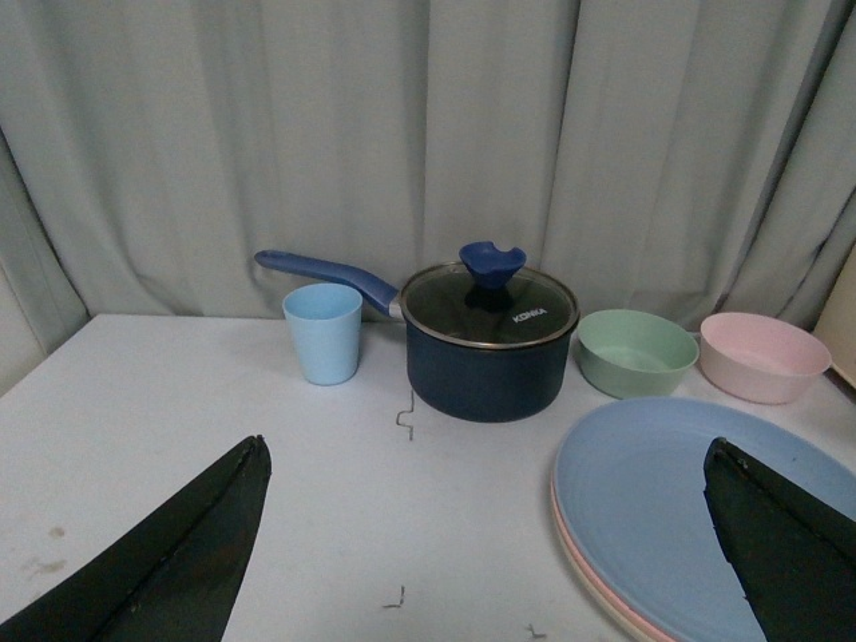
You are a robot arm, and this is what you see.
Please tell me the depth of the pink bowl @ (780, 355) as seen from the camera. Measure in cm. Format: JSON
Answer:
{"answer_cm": 58.0}
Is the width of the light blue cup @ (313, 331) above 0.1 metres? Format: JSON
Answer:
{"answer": false}
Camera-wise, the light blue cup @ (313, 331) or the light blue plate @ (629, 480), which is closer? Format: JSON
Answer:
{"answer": "light blue plate"}
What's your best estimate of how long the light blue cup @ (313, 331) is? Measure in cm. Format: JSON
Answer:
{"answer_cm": 10.3}
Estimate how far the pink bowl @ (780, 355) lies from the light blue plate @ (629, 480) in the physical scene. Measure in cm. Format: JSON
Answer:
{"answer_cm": 28.8}
